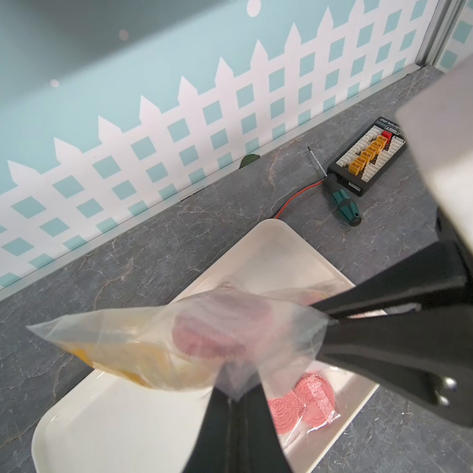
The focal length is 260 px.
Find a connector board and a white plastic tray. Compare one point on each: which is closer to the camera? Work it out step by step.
Connector board: at (365, 156), depth: about 41.6 cm
White plastic tray: at (118, 426), depth: about 30.8 cm
Depths: 30.8 < 41.6
Answer: white plastic tray
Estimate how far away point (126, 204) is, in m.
0.461
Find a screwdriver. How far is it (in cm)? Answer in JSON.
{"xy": [347, 205], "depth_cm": 38.0}
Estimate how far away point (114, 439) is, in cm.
30.2
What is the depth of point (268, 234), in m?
0.393
